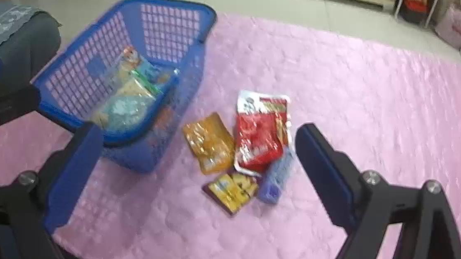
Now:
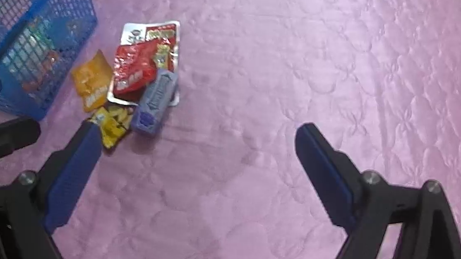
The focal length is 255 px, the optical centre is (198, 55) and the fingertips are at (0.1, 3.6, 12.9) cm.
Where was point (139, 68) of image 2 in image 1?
[263, 142]
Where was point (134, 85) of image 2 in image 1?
[261, 159]
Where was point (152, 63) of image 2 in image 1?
[276, 139]
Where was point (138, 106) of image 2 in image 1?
[264, 178]
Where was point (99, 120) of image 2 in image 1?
[223, 186]
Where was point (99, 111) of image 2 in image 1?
[223, 177]
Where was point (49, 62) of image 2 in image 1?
[167, 119]
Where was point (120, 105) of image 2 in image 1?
[244, 174]
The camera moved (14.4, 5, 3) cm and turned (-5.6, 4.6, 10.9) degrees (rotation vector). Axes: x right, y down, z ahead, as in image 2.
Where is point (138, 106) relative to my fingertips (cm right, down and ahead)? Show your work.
In image 1: (264, 178)
Lens distortion: too large to triangulate
Depth ≈ 25.5 cm
Right of the camera ≈ -6.2 cm
Down from the camera ≈ 5.3 cm
Offset = (right, down, depth) − fingertips = (-6.2, 5.3, 25.5) − (0.1, 3.6, 12.9) = (-6.3, 1.7, 12.6) cm
Between the fingers? no
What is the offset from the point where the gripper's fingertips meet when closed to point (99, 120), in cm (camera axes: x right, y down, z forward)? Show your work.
In image 1: (223, 186)
Lens distortion: too large to triangulate
Depth ≈ 26.1 cm
Right of the camera ≈ -11.0 cm
Down from the camera ≈ 7.3 cm
Offset = (right, down, depth) − fingertips = (-11.0, 7.3, 26.1) − (0.1, 3.6, 12.9) = (-11.1, 3.7, 13.2) cm
Between the fingers? no
